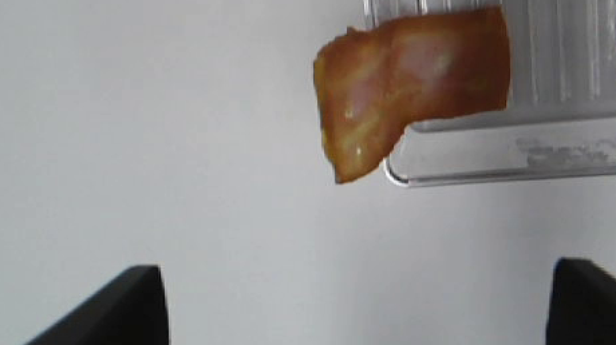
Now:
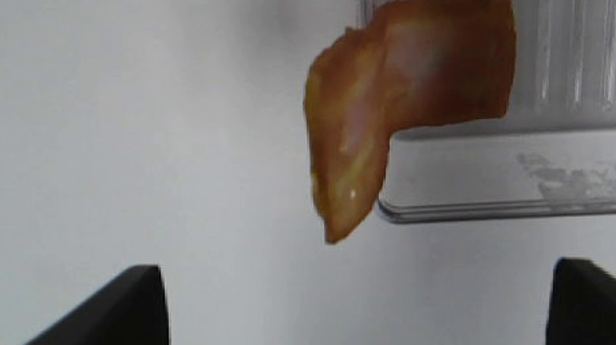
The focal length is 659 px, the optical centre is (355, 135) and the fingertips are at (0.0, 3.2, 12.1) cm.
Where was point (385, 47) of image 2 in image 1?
[393, 50]
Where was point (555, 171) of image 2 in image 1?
[544, 149]
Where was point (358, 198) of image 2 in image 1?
[363, 155]
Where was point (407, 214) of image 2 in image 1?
[415, 181]
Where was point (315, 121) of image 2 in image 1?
[321, 89]
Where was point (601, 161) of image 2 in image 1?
[587, 140]
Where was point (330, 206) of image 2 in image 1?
[337, 155]
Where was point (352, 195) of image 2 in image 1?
[358, 152]
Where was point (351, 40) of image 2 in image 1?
[352, 36]
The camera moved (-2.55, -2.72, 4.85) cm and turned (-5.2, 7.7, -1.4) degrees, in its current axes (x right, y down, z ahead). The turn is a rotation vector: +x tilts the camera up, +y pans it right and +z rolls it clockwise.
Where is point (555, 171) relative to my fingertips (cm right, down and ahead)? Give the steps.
In image 1: (544, 149)
Lens distortion: small
Corrected for the turn = (544, 149) rotated by (5.2, -7.7, 1.4) degrees = (452, 93)
Shift in x = 452 − 555 = -103 px
Pixels from centre = 452 − 355 = 97 px
Depth = (focal length × move right − pixels from centre × move ahead) / shift = (659 × (-2.55) − 97 × 4.85) / (-103) = (-1680.45 − 470.45) / (-103) = -2150.9 / (-103) = 20.9 cm
Right of the camera = (x − centre x) × depth / focal length = (555 − 355) × 20.9 / 659 = 6.3 cm
Down from the camera = (y − centre y) × depth / focal length = (171 − 135) × 20.9 / 659 = 1.1 cm
From the fingertips = (right, down, depth) − fingertips = (6.3, 1.1, 20.9) − (0.0, 3.2, 12.1) = (6.3, -2.1, 8.8) cm
Between the fingers? no
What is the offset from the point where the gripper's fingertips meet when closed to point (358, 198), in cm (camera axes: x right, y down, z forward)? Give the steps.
In image 1: (363, 155)
Lens distortion: small
Corrected for the turn = (363, 155) rotated by (5.2, -7.7, 1.4) degrees = (274, 94)
Shift in y = 94 − 198 = -104 px
Pixels from centre = 94 − 135 = -41 px
Depth = (focal length × move down − pixels from centre × move ahead) / shift = (659 × (-2.72) − (-41) × 4.85) / (-104) = (-1792.48 − (-198.85)) / (-104) = -1593.63 / (-104) = 15.3 cm
Right of the camera = (x − centre x) × depth / focal length = (358 − 355) × 15.3 / 659 = 0.1 cm
Down from the camera = (y − centre y) × depth / focal length = (198 − 135) × 15.3 / 659 = 1.5 cm
From the fingertips = (right, down, depth) − fingertips = (0.1, 1.5, 15.3) − (0.0, 3.2, 12.1) = (0.1, -1.7, 3.2) cm
Between the fingers? no
